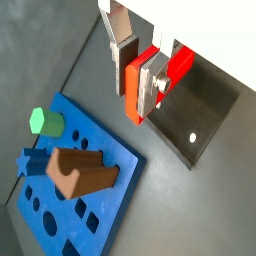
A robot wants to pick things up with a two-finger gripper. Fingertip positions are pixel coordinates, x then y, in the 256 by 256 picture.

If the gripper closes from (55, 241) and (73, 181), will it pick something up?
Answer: No

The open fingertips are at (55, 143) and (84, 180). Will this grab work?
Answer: No

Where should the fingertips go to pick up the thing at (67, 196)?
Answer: [[65, 137], [84, 216]]

